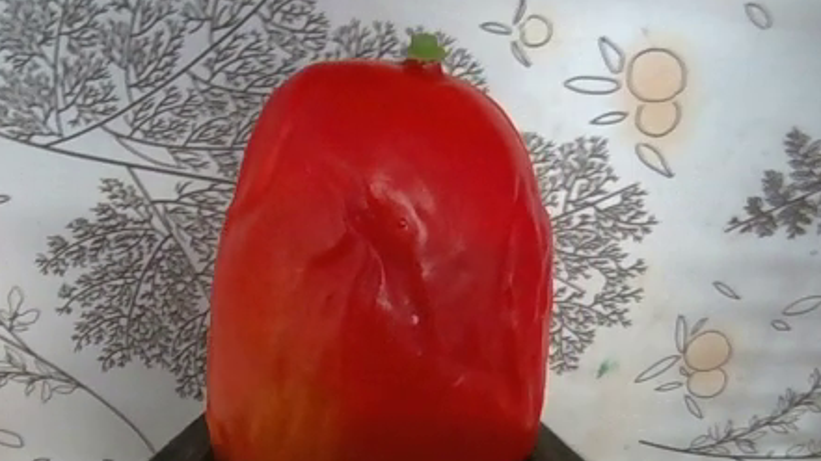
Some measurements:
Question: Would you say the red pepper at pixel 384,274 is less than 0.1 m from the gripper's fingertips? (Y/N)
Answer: Y

